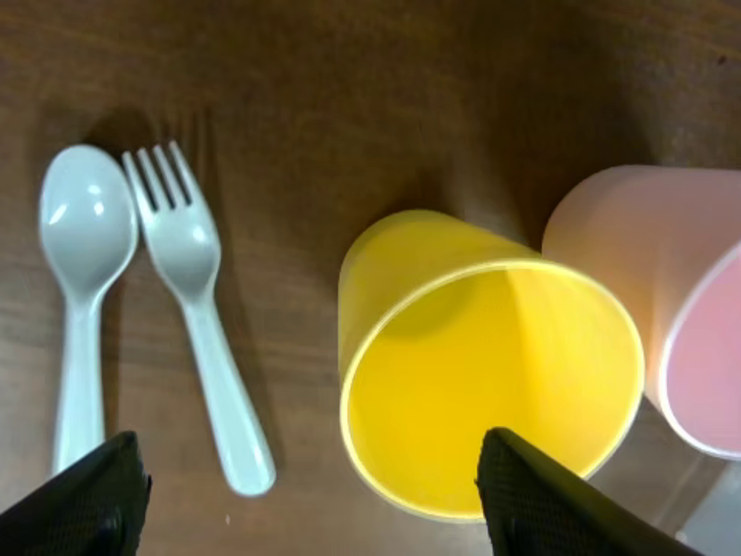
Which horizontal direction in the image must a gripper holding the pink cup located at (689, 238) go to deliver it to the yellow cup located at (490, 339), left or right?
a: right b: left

b

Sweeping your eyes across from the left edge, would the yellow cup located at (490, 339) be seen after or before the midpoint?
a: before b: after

b

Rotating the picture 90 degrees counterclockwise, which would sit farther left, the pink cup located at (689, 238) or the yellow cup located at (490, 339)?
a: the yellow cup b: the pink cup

b

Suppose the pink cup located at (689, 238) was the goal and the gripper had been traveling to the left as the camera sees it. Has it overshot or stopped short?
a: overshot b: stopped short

a

